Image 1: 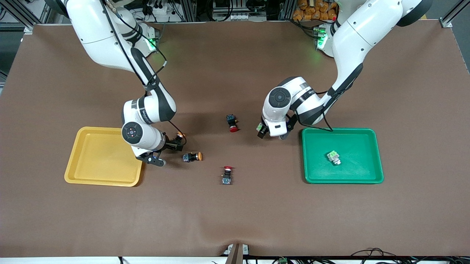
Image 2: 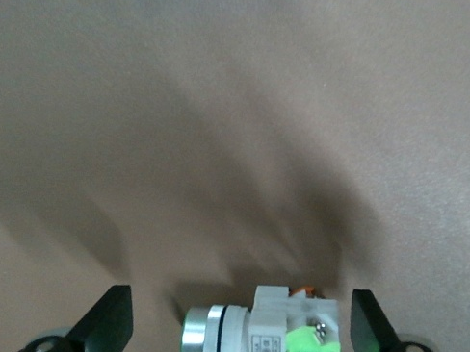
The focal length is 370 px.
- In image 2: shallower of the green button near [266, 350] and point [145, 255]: The green button near [266, 350]
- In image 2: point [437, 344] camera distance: 0.152 m
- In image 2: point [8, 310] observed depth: 0.183 m
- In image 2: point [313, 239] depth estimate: 0.151 m
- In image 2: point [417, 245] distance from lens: 0.144 m
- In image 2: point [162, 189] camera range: 0.157 m
